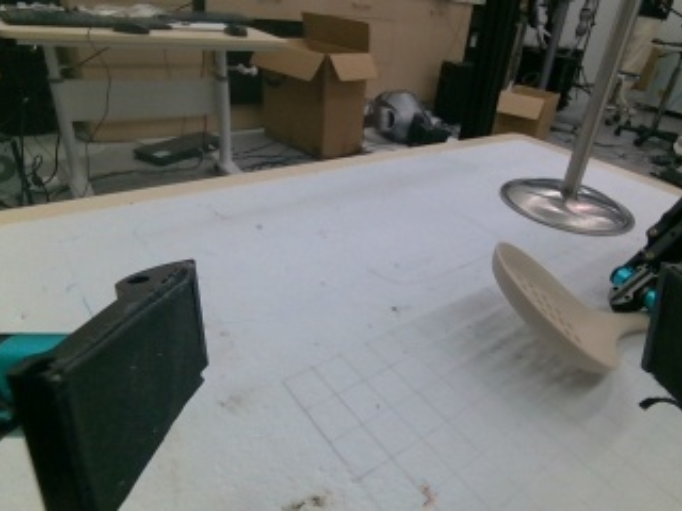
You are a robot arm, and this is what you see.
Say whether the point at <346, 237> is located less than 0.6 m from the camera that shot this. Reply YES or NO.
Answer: YES.
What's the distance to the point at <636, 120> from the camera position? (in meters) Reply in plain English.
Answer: The point at <636, 120> lies at roughly 3.61 m from the camera.
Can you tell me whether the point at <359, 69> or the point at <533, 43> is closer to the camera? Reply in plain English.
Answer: Of the point at <359, 69> and the point at <533, 43>, nearest the camera position is the point at <359, 69>.
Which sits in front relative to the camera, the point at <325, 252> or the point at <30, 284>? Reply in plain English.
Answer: Of the point at <325, 252> and the point at <30, 284>, the camera is closer to the point at <30, 284>.
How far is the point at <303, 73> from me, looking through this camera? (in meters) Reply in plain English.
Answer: The point at <303, 73> appears at a camera distance of 2.27 m.
